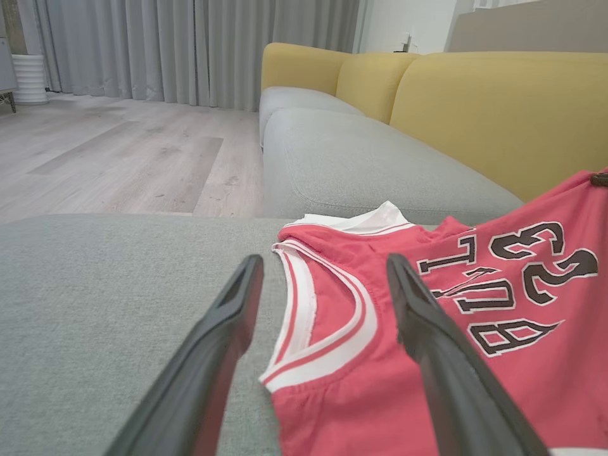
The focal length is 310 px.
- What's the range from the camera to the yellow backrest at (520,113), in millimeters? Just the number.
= 760
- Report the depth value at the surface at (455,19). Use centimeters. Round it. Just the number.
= 157
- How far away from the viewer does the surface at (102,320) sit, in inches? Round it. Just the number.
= 8
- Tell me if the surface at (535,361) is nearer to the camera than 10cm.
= No.
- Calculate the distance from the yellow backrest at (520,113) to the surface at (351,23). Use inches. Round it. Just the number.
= 121
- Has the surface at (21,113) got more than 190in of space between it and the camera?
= No.
